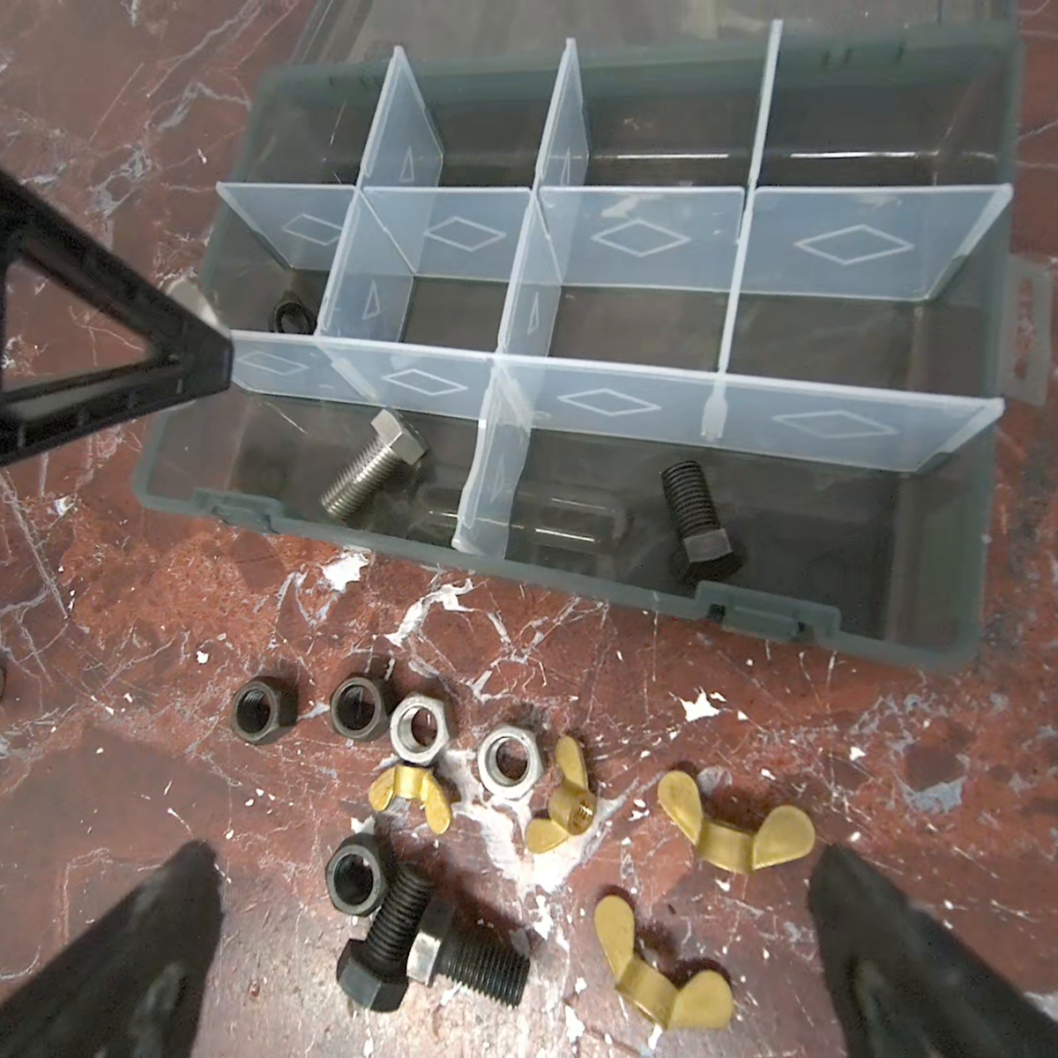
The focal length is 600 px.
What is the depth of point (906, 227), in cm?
19.2
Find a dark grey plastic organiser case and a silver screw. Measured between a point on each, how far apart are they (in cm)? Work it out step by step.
Dark grey plastic organiser case: pixel (631, 262), depth ≈ 24.1 cm
Silver screw: pixel (397, 450), depth ≈ 24.8 cm
Gap across the image ≈ 11.9 cm
Depth gap = 24.8 - 24.1 = 0.7 cm
Straight-line distance = √(gap across the image² + depth gap²) = √(11.9² + 0.7²) = 11.9 cm
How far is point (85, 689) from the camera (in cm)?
28.8
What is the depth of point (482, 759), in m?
0.22
